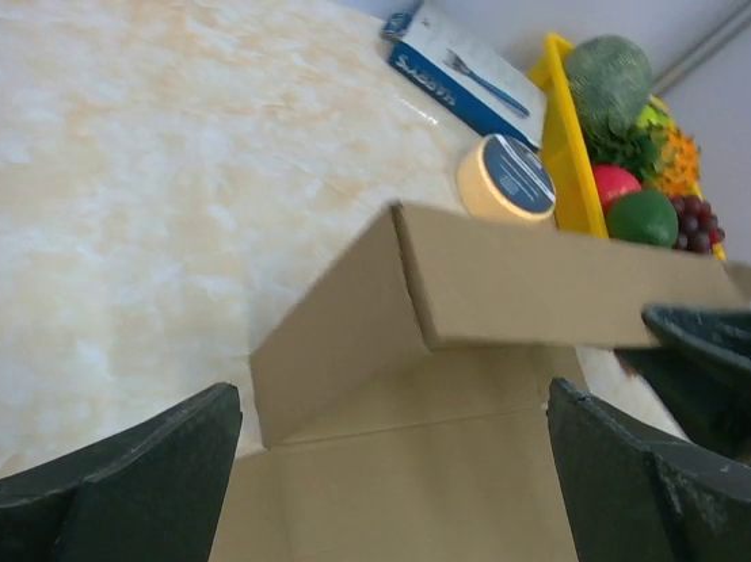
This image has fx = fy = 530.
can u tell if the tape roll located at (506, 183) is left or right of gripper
Right

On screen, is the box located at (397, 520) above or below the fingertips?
Below

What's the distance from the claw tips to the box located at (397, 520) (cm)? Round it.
Roughly 24 cm

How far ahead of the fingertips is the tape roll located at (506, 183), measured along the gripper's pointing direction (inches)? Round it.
Roughly 14 in

